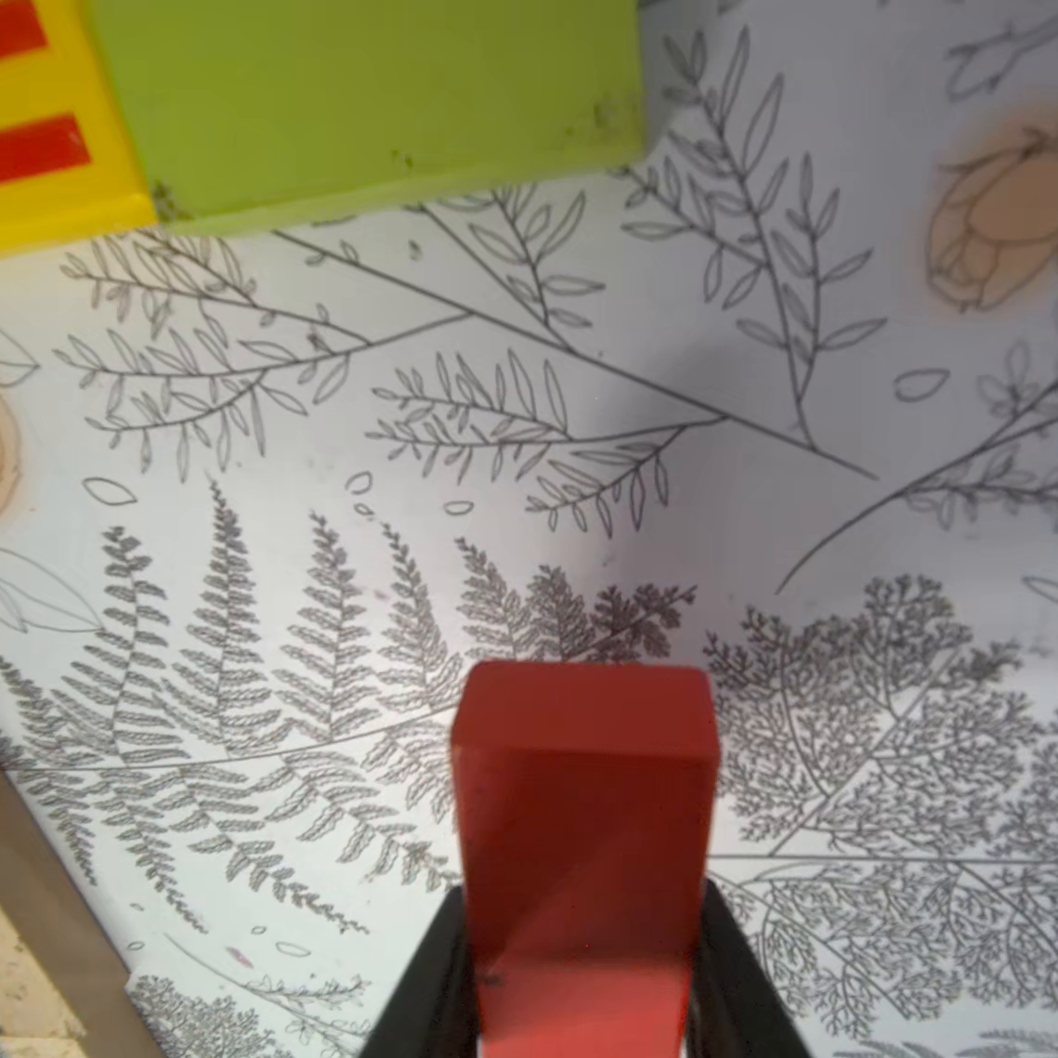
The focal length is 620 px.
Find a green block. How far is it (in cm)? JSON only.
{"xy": [300, 110], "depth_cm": 7.4}
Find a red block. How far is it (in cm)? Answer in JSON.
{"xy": [585, 749], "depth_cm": 6.8}
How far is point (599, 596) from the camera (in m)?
0.110
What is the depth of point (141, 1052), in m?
0.171
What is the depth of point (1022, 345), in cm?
8.8
